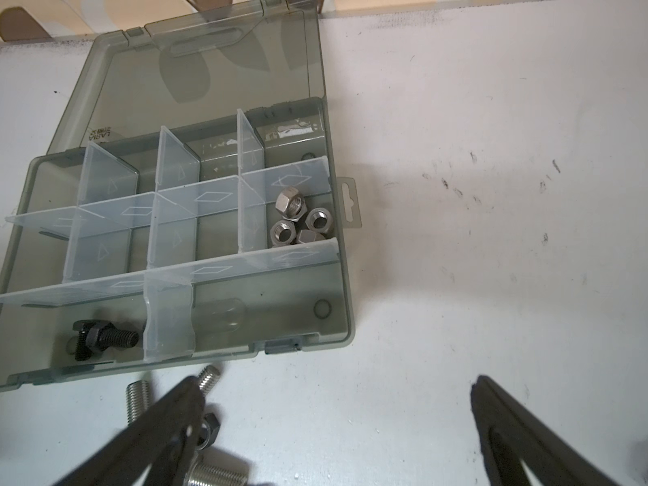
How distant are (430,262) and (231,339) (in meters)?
0.18

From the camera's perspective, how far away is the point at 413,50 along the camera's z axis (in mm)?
305

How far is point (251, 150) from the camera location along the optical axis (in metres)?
0.26

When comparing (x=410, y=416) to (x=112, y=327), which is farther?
(x=112, y=327)

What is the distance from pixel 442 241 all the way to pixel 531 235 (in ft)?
0.24

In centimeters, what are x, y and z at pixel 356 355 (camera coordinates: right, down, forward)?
(2.7, 8.6, 22.3)

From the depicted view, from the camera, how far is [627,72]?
0.838 ft

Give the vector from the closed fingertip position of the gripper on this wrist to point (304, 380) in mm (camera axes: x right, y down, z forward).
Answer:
(-19, 55, 129)

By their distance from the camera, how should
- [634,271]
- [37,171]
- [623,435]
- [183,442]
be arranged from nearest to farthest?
1. [183,442]
2. [623,435]
3. [634,271]
4. [37,171]

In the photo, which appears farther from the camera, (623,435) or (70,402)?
(70,402)

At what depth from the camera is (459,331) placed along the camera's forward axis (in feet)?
0.70

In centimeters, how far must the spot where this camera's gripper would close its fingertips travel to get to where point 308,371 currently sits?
14.0

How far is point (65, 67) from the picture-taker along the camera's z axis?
0.41 metres

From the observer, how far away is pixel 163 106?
35.0 centimetres

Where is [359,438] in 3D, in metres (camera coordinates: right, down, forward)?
(0.027, 0.138, 0.206)

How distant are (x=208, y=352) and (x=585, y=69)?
44.1 cm

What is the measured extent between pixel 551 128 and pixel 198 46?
16.89 inches

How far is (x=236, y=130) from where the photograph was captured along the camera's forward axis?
0.875 feet

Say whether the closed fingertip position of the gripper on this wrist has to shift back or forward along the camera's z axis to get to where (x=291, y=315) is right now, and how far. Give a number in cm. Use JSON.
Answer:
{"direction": "forward", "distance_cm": 14.4}

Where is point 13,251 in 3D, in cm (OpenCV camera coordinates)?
(-28.1, 0.7, 25.3)

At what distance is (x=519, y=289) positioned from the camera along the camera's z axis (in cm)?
21.6

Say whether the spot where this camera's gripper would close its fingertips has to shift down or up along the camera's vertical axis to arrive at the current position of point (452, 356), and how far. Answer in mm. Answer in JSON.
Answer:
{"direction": "down", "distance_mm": 32}

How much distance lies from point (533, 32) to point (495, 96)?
0.09m

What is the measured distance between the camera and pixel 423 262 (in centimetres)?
23.5

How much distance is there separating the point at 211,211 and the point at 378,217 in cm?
16.2

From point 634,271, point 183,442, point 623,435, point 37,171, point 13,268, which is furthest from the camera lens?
point 37,171

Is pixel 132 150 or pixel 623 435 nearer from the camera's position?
pixel 623 435
